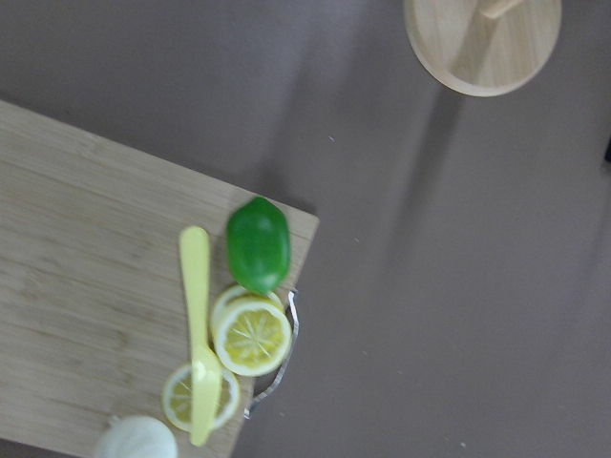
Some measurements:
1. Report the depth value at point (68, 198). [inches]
about 13.0in
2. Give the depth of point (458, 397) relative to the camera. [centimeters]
about 40.0cm
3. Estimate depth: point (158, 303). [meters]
about 0.341m
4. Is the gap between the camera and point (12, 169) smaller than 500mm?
yes
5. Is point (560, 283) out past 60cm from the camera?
no
